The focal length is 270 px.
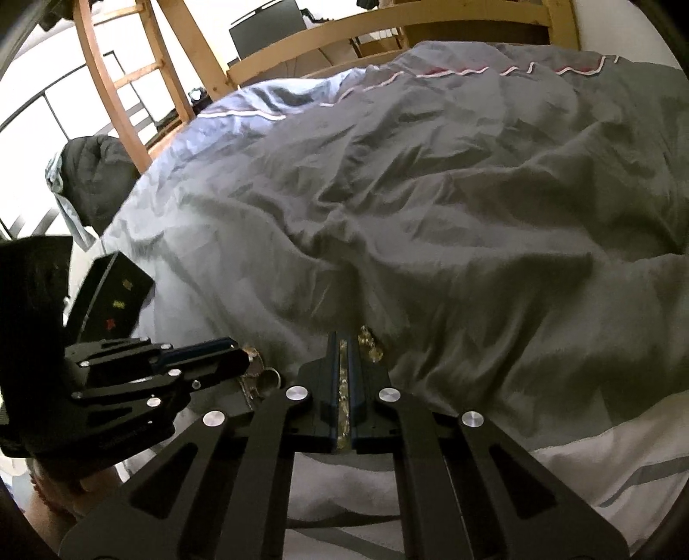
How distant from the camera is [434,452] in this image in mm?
52

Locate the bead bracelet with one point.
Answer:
(343, 390)

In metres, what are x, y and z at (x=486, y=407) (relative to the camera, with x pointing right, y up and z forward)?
(0.064, -0.058, 0.097)

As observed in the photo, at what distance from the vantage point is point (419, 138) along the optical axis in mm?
214

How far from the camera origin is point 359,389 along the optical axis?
0.082 meters

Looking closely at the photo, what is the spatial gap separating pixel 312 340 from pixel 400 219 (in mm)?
99

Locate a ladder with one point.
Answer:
(143, 72)

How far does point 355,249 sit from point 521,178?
0.122 m

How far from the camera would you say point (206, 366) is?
5.10 inches

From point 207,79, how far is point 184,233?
71.1 centimetres

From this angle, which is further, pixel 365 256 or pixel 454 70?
pixel 454 70

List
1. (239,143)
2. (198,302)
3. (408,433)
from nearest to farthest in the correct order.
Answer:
(408,433) < (198,302) < (239,143)

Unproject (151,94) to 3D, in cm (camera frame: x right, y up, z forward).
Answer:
(-183.9, 174.1, 155.4)

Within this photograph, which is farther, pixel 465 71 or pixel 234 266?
pixel 465 71

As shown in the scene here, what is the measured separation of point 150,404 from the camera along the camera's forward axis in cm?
8.4

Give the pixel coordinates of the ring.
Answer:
(271, 377)

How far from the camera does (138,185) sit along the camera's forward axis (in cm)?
39.5

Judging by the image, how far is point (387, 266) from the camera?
0.134m

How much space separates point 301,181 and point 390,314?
171mm

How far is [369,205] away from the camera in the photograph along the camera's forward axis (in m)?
0.199
